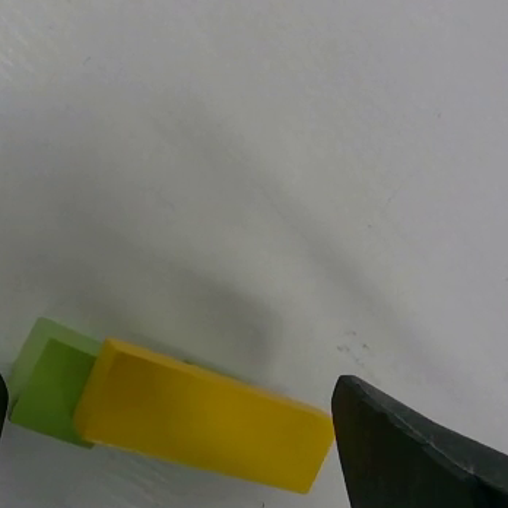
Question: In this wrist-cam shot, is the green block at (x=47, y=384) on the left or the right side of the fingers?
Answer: The answer is left.

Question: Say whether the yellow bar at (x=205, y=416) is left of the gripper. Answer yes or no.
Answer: no

